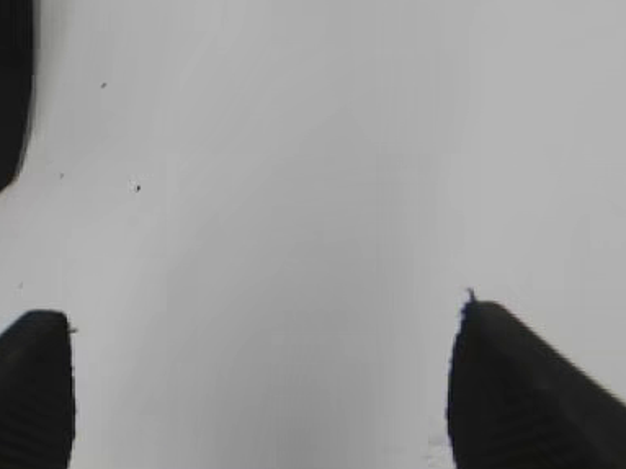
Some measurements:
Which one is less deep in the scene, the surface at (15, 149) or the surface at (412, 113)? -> The surface at (15, 149).
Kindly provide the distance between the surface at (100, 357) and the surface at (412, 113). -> They're about 8.8 inches apart.
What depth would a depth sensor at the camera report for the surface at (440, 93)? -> 18.8 inches from the camera.
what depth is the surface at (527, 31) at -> About 19.4 inches.
